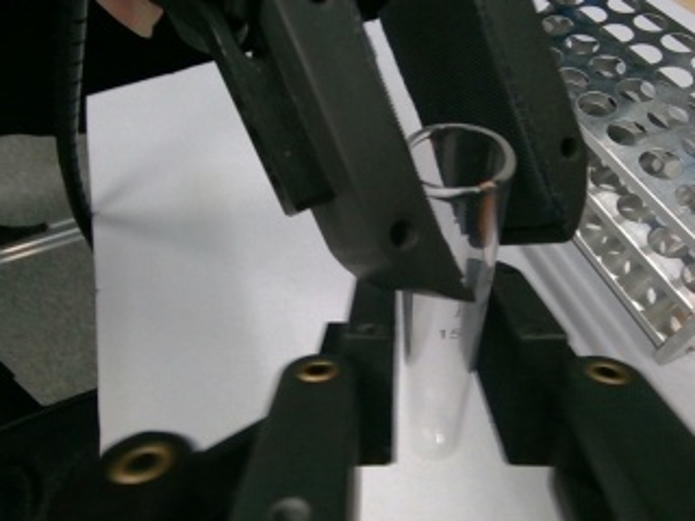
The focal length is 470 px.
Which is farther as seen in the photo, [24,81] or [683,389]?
[24,81]

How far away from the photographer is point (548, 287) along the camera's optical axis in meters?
0.252

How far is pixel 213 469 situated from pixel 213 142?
1.080ft

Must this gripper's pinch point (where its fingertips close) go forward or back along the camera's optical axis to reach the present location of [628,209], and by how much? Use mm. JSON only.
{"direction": "forward", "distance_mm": 106}

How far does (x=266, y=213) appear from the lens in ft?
1.030

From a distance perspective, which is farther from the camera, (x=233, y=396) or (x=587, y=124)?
(x=233, y=396)

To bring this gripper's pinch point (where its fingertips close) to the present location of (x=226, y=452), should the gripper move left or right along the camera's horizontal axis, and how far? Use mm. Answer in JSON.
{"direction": "left", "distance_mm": 35}

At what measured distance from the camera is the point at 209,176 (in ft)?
1.117

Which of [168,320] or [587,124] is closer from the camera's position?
[587,124]

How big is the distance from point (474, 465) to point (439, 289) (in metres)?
0.164

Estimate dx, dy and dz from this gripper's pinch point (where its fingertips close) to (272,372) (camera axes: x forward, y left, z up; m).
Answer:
(0.139, 0.057, -0.050)

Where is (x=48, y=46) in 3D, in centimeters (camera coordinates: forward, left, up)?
(111.8, 66.9, 48.2)

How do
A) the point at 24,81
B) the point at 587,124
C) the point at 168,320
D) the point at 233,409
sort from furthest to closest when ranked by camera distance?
1. the point at 24,81
2. the point at 168,320
3. the point at 233,409
4. the point at 587,124

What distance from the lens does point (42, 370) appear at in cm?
109.8

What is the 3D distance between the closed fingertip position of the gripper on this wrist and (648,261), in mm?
154

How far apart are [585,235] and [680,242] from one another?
0.060m

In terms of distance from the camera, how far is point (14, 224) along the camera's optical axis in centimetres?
135.4

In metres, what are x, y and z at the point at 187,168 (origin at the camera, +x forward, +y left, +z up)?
(0.348, 0.113, 0.066)

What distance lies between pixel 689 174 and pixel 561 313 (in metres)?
0.090

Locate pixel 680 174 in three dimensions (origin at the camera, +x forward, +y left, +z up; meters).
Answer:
(0.194, -0.146, 0.038)

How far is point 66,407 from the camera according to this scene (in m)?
0.459

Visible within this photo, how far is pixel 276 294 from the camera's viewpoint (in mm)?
277

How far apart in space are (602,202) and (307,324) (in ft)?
0.547

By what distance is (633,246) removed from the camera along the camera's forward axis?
213 mm

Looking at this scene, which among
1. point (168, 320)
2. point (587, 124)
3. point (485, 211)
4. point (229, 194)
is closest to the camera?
point (485, 211)

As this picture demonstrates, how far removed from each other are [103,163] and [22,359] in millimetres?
979

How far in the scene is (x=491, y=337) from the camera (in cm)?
8.6
